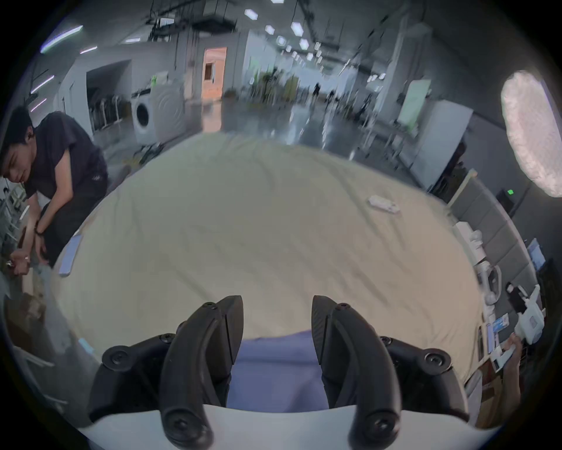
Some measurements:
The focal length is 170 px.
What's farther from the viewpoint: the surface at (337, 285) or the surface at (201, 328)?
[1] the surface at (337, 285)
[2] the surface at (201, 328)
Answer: 1
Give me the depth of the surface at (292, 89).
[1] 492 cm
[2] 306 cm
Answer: 1
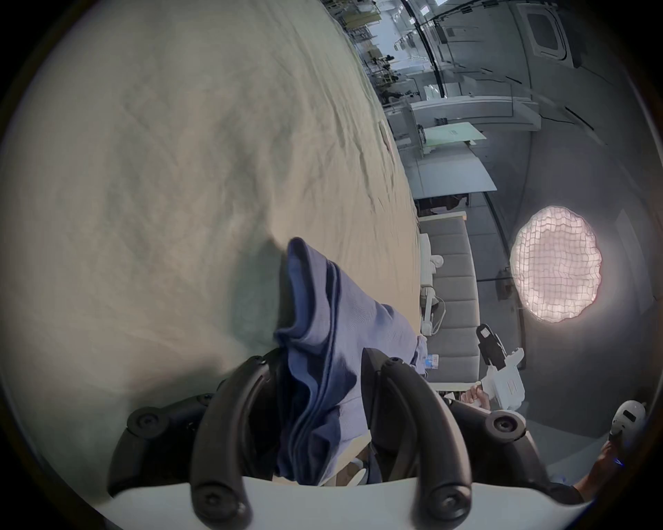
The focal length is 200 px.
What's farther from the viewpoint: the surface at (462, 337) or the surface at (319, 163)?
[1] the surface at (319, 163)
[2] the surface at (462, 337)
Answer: 2
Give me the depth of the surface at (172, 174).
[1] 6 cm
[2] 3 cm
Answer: 1
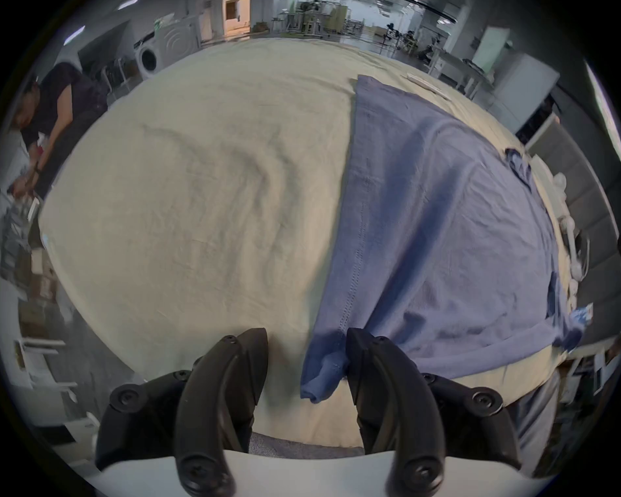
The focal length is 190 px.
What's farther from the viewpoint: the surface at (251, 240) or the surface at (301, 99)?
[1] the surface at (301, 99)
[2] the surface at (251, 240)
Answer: 1
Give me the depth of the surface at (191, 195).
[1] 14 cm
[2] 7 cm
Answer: 1
